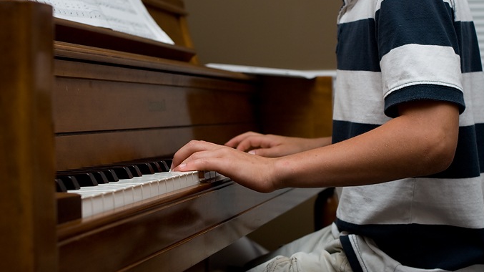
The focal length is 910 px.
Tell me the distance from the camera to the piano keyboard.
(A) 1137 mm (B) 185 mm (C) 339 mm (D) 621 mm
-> A
